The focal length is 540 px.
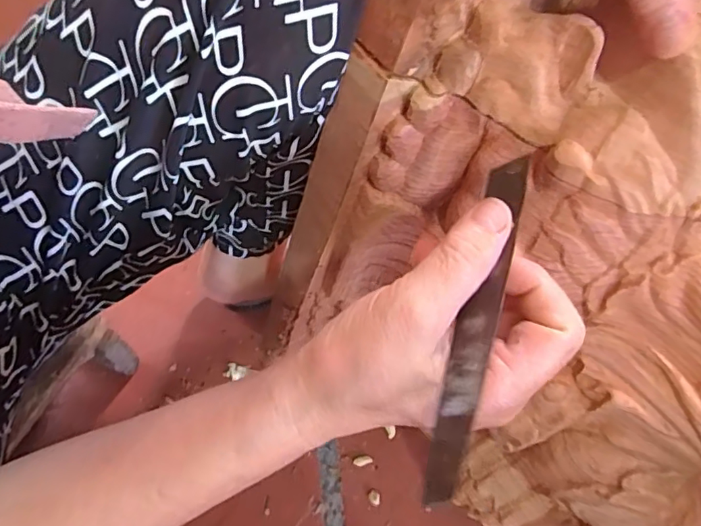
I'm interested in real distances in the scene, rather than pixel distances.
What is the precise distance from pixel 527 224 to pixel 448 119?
0.205 ft

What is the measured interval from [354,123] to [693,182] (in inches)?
6.23

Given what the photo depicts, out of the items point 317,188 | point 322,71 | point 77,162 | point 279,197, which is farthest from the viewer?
point 279,197

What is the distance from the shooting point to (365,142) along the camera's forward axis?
0.277 m

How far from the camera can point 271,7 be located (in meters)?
0.238

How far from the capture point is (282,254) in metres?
0.496

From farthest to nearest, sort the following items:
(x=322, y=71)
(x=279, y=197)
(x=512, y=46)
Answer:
(x=279, y=197) > (x=322, y=71) > (x=512, y=46)

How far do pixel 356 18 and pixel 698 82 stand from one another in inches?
5.79

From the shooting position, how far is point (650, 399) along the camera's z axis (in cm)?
26.0

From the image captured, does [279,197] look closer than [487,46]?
No

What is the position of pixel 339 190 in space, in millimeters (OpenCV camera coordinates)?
(-6, -42, 314)

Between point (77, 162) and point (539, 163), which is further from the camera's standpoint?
point (77, 162)

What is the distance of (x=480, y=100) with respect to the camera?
0.810 ft

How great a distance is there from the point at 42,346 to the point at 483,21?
34.0 cm

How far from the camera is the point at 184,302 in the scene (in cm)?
61.5

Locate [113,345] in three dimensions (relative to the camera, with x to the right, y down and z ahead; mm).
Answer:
(-221, 77, 506)

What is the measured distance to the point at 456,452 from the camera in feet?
0.582

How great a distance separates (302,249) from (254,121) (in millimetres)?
117

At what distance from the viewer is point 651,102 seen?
9.17 inches

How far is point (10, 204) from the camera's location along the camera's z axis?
0.315m

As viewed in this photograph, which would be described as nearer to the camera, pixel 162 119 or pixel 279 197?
pixel 162 119

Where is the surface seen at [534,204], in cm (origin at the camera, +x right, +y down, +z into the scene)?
(8.5, -2.7, 24.9)

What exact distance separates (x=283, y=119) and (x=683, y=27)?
0.584 ft
